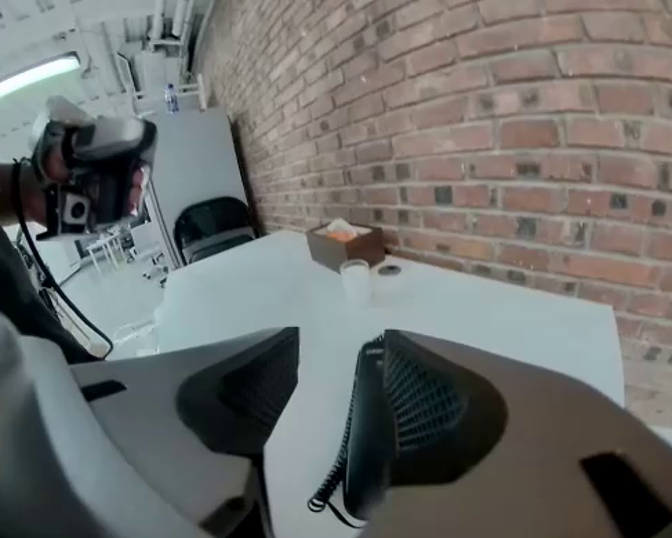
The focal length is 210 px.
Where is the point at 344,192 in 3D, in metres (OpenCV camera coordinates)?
(0.026, -0.249, 0.643)

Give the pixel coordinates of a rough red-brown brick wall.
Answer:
(527, 93)

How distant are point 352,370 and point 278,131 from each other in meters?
0.921

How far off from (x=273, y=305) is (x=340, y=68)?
665 mm

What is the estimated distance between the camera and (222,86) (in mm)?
1011

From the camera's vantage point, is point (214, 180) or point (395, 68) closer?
point (395, 68)

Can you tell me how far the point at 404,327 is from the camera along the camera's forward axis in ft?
1.148

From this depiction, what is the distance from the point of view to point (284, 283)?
1.884ft

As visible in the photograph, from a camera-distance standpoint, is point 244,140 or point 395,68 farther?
point 244,140

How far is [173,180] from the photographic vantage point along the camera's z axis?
86.9cm

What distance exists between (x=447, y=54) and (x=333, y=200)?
54.5 centimetres

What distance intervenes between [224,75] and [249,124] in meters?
0.557

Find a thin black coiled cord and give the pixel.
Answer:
[329,486]

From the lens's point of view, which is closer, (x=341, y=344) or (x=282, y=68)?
(x=341, y=344)

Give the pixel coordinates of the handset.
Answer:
(366, 437)

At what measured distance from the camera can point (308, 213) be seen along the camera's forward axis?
0.863m

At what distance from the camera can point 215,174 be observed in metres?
1.009

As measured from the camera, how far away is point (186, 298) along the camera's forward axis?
582 mm

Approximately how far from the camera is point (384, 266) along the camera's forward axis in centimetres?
54.3

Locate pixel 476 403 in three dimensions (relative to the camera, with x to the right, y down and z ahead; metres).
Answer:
(0.040, 0.041, 0.050)
